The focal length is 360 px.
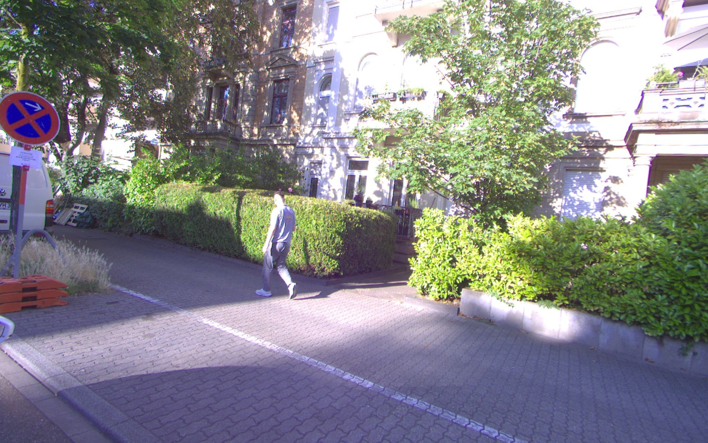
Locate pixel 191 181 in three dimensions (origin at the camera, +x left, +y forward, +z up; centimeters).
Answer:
(565, 1249, 163)

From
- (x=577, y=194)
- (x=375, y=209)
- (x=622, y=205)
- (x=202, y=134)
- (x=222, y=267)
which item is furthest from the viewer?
(x=202, y=134)

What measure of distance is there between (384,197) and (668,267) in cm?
967

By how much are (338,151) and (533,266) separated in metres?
10.6

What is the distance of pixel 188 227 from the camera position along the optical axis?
978 cm

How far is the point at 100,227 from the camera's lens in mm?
12691

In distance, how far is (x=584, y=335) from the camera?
5.33 m

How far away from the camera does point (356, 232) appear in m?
8.16

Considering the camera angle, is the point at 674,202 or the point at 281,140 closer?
the point at 674,202

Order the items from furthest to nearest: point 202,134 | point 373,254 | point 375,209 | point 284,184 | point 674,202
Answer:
point 202,134 → point 284,184 → point 375,209 → point 373,254 → point 674,202

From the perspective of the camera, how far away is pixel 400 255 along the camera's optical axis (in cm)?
1134

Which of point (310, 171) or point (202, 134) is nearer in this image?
point (310, 171)

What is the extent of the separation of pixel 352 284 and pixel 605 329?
477cm

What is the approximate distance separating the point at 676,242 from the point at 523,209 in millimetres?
2966

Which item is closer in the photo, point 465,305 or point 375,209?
point 465,305

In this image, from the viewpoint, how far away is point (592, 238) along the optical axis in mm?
5241

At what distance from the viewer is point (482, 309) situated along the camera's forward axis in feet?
20.1

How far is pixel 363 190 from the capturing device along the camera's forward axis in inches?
573

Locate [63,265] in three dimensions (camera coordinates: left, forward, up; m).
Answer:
(4.27, 5.32, -0.49)

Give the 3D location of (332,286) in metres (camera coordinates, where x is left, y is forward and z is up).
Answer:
(0.48, 7.69, -1.11)

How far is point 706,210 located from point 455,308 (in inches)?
139

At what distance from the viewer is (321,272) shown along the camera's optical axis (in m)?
7.84

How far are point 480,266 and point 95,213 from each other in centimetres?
1315
